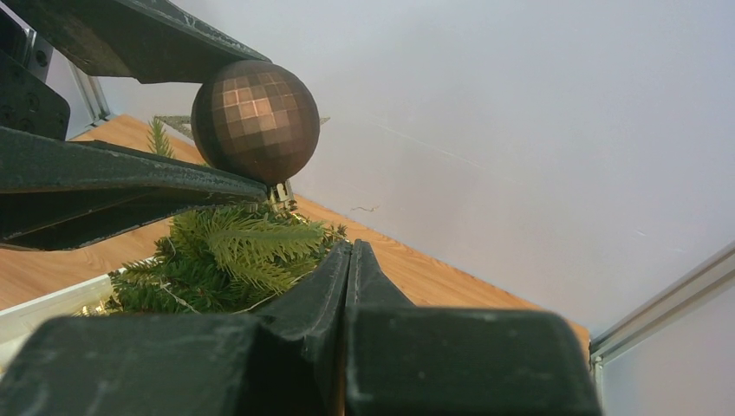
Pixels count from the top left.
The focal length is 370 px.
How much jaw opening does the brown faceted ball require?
Approx. 4.5 centimetres
